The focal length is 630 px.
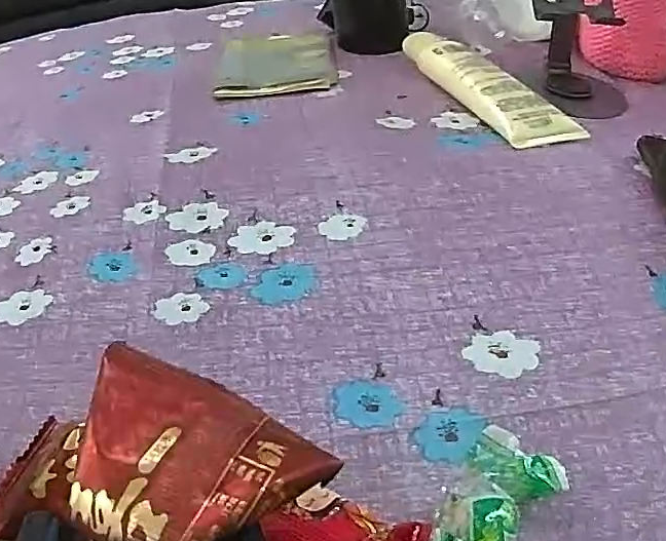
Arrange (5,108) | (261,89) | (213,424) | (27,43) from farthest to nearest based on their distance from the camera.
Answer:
(27,43) > (5,108) > (261,89) > (213,424)

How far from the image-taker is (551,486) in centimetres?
15.9

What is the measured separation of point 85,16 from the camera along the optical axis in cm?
132.8

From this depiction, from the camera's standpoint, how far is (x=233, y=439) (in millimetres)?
108

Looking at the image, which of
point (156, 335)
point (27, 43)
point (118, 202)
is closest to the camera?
point (156, 335)

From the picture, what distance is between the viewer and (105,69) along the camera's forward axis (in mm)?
487

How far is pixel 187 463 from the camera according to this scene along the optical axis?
0.103 m

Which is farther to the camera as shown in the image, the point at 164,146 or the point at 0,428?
the point at 164,146

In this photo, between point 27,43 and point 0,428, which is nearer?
point 0,428

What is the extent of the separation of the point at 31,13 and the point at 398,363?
1.491 m

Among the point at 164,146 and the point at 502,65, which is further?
the point at 502,65

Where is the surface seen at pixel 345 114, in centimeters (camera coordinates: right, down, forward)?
(1.1, -9.1, 36.6)

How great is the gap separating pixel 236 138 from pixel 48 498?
258mm

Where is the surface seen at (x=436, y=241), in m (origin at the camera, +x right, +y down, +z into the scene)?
(0.043, -0.012, 0.261)

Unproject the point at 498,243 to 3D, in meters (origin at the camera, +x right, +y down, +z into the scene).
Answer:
(0.070, -0.012, 0.258)

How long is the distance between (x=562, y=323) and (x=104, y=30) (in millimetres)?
550

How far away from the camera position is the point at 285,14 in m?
0.548

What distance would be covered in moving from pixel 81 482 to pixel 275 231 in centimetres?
18.0

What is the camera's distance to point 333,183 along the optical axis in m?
0.299

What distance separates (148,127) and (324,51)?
0.150 metres

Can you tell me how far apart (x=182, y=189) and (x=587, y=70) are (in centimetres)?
30.6

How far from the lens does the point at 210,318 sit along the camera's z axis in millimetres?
230

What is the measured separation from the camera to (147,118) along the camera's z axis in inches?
15.13
